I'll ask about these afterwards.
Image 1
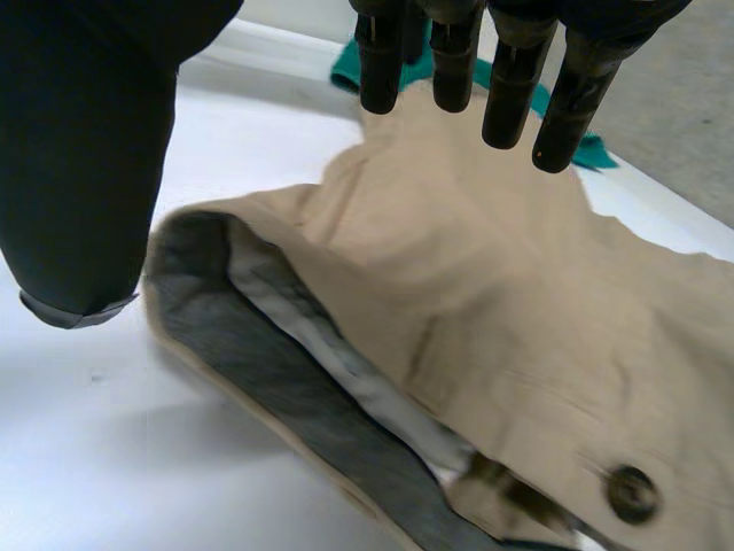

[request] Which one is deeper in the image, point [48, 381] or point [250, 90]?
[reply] Point [250, 90].
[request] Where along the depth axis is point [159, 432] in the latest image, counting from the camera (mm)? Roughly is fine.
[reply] 178 millimetres.
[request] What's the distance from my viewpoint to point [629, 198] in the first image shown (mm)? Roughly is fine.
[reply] 556 millimetres.
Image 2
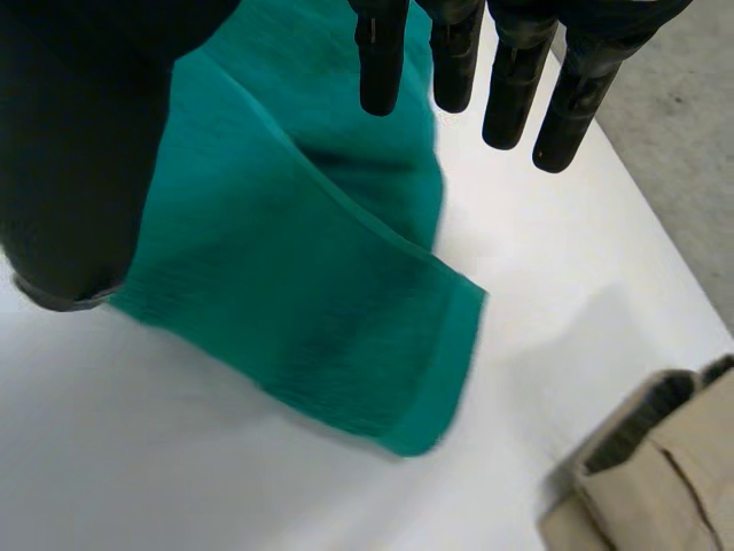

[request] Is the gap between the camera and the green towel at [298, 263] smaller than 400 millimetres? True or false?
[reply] True.
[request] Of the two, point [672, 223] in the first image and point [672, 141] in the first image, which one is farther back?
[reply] Point [672, 141] in the first image.
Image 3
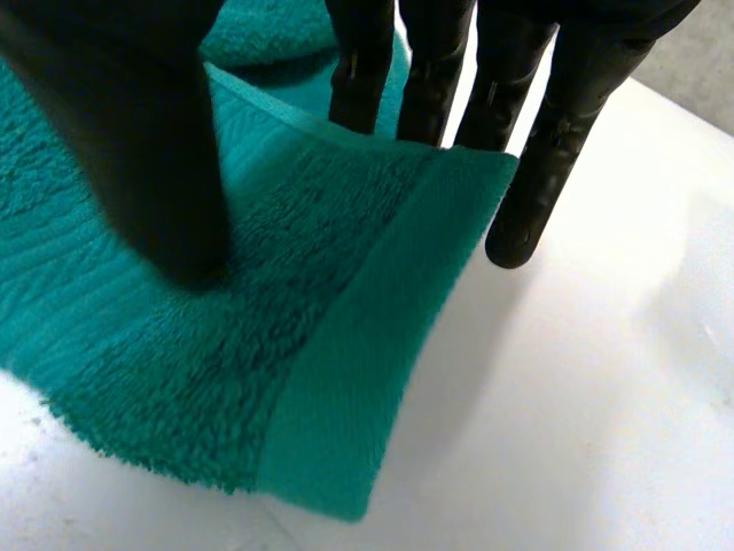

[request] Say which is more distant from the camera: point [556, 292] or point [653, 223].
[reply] Point [653, 223].
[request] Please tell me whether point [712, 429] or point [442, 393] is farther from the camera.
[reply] Point [712, 429].
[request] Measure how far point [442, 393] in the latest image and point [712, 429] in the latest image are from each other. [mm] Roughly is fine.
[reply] 100 millimetres.
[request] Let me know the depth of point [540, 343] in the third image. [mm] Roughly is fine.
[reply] 153 millimetres.
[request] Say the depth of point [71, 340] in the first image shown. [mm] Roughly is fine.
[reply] 195 millimetres.
